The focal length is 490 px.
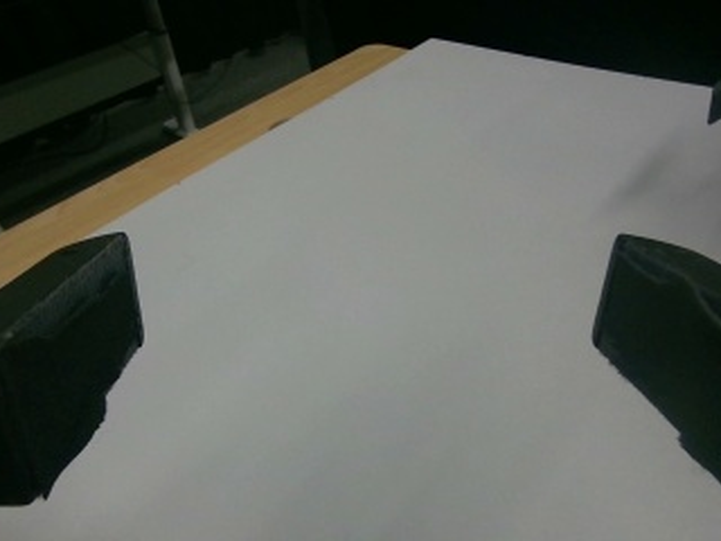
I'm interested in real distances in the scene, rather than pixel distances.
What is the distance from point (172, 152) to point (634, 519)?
0.473m

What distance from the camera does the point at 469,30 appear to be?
99.6cm

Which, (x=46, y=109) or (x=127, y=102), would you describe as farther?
(x=127, y=102)

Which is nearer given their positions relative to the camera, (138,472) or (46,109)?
(138,472)

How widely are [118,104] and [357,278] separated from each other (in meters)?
2.098

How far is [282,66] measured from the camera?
2.238 metres

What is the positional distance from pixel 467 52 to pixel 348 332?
444 millimetres

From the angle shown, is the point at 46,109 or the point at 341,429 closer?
the point at 341,429

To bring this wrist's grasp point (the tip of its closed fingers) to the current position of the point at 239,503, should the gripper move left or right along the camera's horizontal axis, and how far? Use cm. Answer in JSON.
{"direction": "left", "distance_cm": 5.3}

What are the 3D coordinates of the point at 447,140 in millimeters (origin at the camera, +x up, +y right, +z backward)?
(116, 77, -444)

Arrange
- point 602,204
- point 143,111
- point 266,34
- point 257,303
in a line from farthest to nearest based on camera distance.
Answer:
point 266,34, point 143,111, point 602,204, point 257,303

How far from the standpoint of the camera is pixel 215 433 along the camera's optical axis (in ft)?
0.794

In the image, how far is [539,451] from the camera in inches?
9.12

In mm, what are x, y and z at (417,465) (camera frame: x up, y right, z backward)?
(-91, 26, -228)

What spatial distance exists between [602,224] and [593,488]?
0.197 m

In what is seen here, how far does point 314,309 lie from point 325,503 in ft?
0.385

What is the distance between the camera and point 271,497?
0.718 feet

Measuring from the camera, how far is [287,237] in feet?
1.160

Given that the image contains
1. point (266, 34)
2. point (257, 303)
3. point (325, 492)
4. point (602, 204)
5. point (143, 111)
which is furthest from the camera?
point (266, 34)

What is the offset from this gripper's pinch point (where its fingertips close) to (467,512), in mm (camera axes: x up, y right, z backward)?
(-109, 47, -105)

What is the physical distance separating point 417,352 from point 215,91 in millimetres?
2088

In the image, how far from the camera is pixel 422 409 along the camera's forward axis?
0.819 ft

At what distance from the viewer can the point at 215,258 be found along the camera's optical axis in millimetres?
340

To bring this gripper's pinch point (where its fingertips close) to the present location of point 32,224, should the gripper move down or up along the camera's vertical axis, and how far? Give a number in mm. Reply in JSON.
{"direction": "up", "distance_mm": 36}

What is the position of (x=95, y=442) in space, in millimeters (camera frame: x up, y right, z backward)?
(-88, -135, -240)

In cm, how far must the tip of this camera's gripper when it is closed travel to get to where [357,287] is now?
20.7

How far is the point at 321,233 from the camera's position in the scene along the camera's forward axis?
1.165ft
